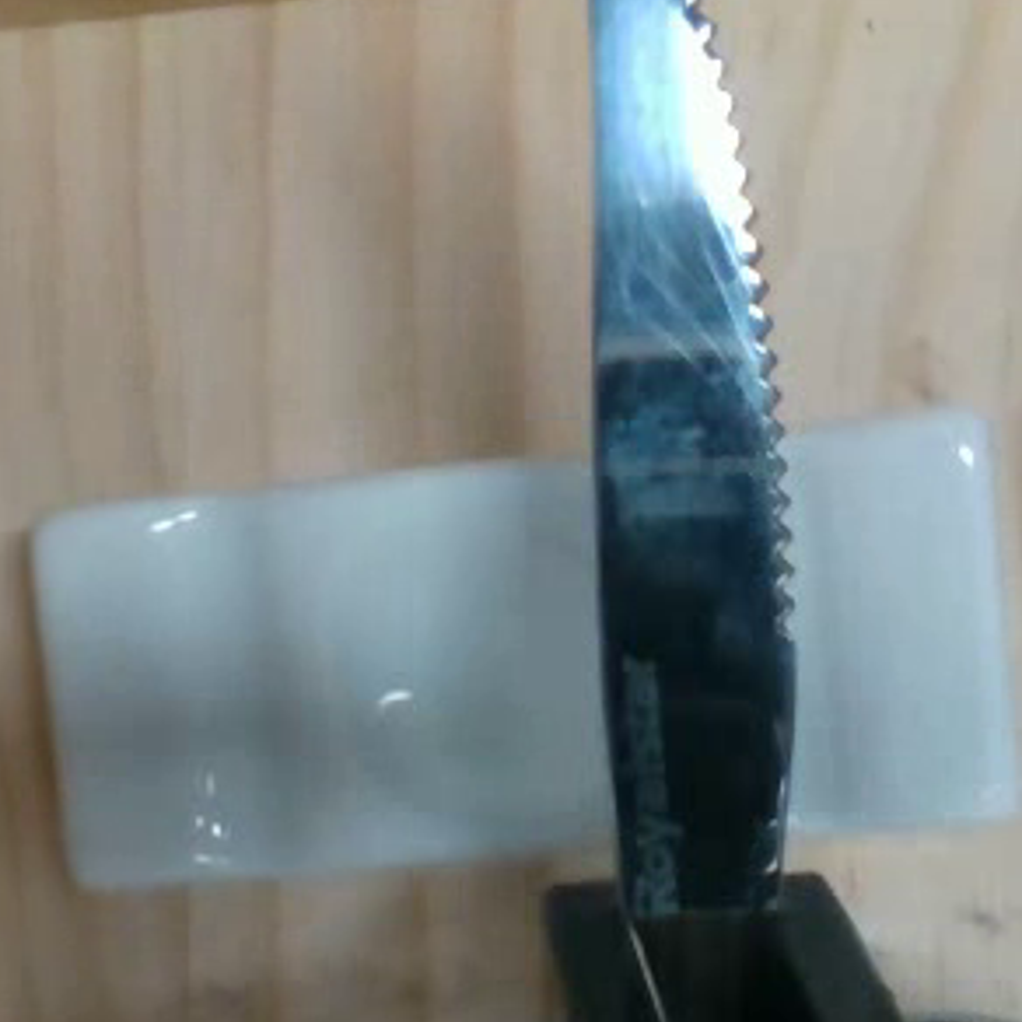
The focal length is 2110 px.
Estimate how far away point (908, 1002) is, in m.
0.227
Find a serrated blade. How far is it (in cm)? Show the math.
Pixel: (677, 446)
Edge pixels: (595, 419), (770, 412)
Apparent span = sqrt((770 - 595)^2 + (419 - 412)^2) = 175 px
Real span ≈ 1.4 cm
Depth = focal length * real span / apparent span = 2110 * 1.4 / 175 = 16.9 cm
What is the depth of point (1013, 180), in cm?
23.3
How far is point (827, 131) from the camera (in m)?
0.237
